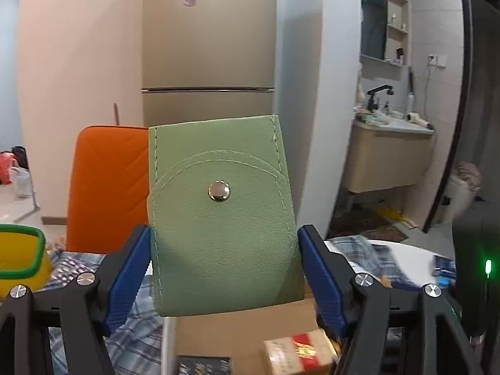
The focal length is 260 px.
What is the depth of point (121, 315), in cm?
7.1
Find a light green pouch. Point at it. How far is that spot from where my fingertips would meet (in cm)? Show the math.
Where the fingertips would meet: pixel (224, 228), depth ≈ 13.1 cm
Light green pouch: pixel (230, 255), depth ≈ 10.8 cm
Forward = object depth - fingertip depth = 10.8 - 13.1 = -2.3 cm
Right of the fingertips ≈ 0.3 cm
Down from the fingertips ≈ 0.7 cm
Distance = √(forward² + right² + down²) = √((-2.3)² + 0.3² + 0.7²) = 2.4 cm
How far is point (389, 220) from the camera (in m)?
1.782
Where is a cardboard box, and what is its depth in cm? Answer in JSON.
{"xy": [237, 335], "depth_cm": 28.5}
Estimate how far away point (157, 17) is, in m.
0.811
